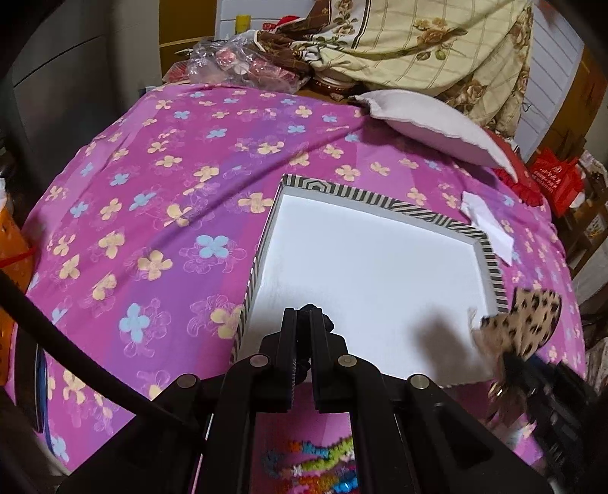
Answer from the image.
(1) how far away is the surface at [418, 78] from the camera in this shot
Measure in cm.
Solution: roughly 55.2 centimetres
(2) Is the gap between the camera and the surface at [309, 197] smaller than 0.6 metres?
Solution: yes
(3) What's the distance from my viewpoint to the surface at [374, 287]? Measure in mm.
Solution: roughly 255 millimetres
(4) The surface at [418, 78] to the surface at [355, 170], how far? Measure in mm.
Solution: roughly 575 millimetres
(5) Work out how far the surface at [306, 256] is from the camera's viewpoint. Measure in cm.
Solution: roughly 26.2 centimetres
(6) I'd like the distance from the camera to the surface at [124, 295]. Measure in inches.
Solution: roughly 7.9 inches
